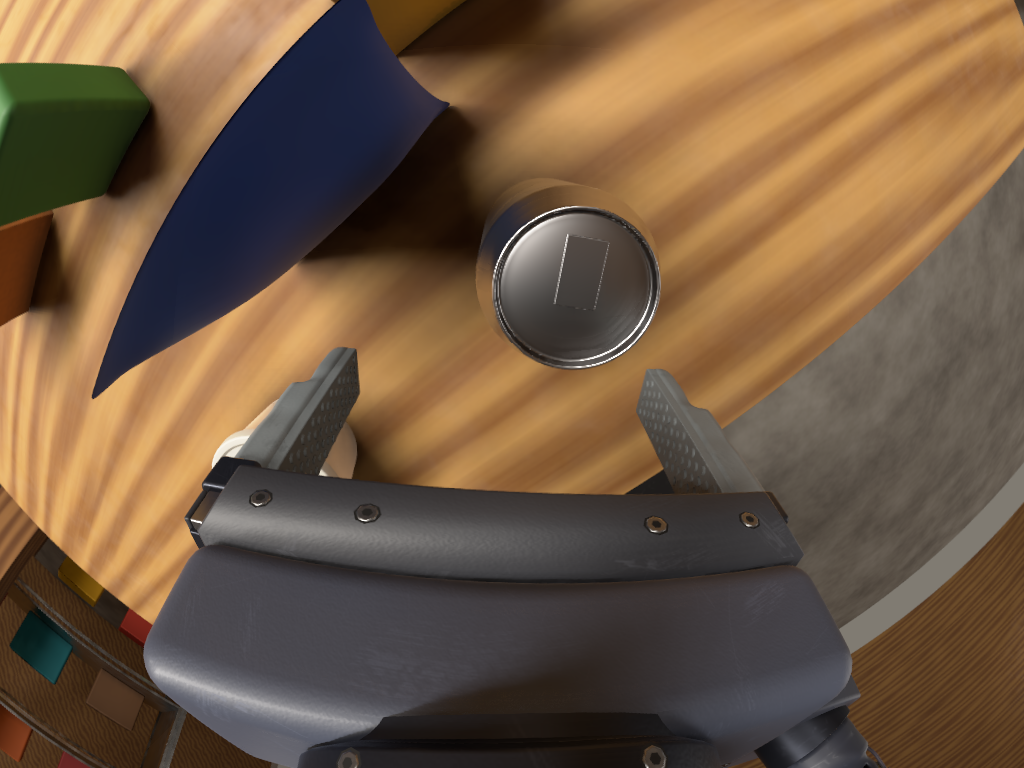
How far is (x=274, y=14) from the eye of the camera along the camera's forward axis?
169 millimetres

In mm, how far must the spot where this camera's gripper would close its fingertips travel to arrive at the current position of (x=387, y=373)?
153

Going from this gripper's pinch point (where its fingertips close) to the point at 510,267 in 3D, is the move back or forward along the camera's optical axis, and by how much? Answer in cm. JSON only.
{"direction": "back", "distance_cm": 2.9}

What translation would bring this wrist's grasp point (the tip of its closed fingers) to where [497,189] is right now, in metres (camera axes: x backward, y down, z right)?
(-0.073, -0.113, -0.005)

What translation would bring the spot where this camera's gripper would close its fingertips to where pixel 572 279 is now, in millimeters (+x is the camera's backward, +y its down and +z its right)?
(28, -32, 23)

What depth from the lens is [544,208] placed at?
5.05 inches

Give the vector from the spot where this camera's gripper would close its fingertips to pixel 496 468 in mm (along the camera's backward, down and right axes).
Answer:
(-171, 68, -8)

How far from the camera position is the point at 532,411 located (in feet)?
1.019

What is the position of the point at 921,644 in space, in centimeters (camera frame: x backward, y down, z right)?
(-229.8, 256.0, 402.4)

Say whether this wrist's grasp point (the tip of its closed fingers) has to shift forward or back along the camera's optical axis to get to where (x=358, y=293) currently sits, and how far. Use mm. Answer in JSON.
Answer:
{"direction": "forward", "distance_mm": 100}

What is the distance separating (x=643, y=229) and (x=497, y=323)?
0.060 m

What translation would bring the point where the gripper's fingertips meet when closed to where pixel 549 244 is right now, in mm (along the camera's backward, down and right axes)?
(33, -43, 16)

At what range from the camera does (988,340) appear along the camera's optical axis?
118.0 cm

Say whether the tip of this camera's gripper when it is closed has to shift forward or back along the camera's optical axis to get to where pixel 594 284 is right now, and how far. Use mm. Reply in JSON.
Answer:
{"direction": "back", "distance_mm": 27}

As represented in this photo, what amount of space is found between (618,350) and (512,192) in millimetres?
90

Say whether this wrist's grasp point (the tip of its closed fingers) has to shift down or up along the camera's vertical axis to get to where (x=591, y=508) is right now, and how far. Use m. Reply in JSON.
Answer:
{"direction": "down", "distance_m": 0.024}

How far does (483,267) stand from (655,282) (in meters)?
0.058

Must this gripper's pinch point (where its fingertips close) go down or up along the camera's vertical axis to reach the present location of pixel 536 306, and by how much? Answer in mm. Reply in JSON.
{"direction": "up", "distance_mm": 24}

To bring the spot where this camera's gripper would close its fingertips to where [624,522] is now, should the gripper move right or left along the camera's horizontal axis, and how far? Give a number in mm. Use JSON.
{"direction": "right", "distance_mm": 24}

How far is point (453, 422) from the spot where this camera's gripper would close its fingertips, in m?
0.157
